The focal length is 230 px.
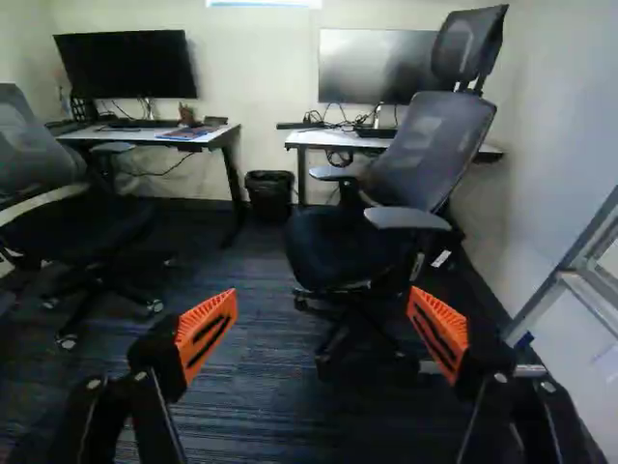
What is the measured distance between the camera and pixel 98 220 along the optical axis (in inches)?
39.60

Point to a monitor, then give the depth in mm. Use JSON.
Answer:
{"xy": [381, 66], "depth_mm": 1386}

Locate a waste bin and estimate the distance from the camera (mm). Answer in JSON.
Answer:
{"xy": [270, 194], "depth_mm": 1805}

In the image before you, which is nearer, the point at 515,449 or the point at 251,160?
the point at 515,449

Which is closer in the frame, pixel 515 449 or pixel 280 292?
pixel 515 449

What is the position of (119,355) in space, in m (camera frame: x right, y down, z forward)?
(-0.895, 0.512, 1.034)

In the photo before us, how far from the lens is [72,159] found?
3.462 feet

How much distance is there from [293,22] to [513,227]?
5.742 ft

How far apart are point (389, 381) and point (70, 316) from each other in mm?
1622

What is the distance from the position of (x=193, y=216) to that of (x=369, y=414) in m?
1.95

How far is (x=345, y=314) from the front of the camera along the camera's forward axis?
1.15 meters

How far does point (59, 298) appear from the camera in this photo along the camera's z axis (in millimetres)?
1235

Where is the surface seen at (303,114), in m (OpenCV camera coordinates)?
(-0.097, -0.934, 1.691)

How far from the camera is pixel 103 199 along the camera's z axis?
1.15 m

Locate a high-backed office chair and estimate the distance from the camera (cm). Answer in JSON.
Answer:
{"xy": [431, 145], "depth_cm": 77.5}

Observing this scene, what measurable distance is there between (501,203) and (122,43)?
7.823 feet

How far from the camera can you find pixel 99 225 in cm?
98.2

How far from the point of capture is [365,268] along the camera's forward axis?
78.2cm

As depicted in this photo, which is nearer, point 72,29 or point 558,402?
point 558,402

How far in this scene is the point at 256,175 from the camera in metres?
1.87
